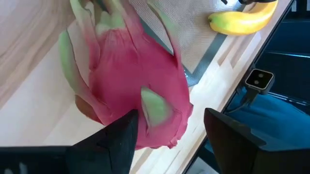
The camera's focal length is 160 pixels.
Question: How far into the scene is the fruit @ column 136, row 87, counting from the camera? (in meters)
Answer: 0.116 m

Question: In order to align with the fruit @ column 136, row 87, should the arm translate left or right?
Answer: Left

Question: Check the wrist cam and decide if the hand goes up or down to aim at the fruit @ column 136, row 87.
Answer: Up

